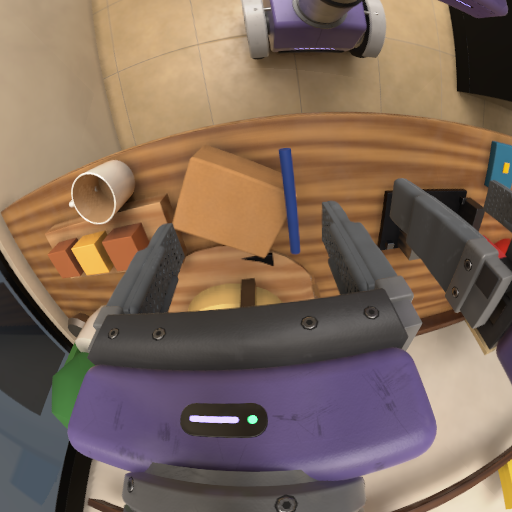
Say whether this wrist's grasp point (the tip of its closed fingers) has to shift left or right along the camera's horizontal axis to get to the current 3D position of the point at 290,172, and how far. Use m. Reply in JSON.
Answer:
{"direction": "right", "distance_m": 0.049}

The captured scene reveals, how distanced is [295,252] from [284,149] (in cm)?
15.7

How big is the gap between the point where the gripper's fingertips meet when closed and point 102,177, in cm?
29.9

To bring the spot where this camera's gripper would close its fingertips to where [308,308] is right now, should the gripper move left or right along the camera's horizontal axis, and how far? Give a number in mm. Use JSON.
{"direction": "right", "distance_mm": 20}

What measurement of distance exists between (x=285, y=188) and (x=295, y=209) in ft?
0.112

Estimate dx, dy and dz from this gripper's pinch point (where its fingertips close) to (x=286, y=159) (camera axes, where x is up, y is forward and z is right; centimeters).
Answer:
(10.3, 12.7, 4.3)

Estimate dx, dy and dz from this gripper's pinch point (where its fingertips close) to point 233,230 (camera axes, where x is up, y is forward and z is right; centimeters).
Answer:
(2.2, 20.5, -2.9)

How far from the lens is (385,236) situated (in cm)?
46.5

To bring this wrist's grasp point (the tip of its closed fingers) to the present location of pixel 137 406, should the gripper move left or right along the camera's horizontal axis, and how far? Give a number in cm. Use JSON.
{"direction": "left", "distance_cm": 2.4}

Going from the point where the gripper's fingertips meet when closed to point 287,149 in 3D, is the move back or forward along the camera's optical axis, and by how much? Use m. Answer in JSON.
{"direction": "forward", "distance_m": 0.122}

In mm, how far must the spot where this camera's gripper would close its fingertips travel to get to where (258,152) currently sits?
279

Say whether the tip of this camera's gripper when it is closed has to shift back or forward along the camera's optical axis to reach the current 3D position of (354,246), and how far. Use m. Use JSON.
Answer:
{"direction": "back", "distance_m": 0.052}

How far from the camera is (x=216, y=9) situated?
2.277 ft

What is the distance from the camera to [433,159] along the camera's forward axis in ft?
1.212

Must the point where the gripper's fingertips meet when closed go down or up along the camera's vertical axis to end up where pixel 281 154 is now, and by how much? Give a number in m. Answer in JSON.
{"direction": "up", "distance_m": 0.109}

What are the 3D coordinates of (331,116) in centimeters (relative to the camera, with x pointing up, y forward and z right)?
(23.4, 34.0, 12.6)

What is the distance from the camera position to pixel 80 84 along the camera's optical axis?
691mm

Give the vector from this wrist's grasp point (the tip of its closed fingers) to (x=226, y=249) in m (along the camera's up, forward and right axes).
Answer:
(-0.003, 0.332, -0.055)

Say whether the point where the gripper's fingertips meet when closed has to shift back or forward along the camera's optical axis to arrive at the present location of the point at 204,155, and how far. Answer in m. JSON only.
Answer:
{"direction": "forward", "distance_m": 0.160}

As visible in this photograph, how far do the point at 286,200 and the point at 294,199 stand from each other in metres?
0.011
